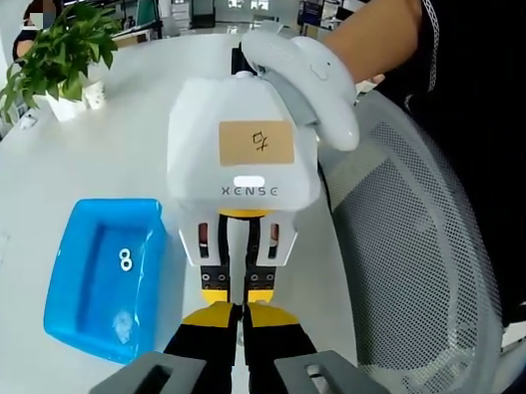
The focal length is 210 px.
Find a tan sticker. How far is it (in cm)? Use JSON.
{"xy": [247, 142], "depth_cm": 6.9}
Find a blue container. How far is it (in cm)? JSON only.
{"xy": [100, 311], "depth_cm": 18.0}
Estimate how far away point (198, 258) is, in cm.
15.1
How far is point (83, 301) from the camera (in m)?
0.182
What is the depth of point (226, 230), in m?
0.154
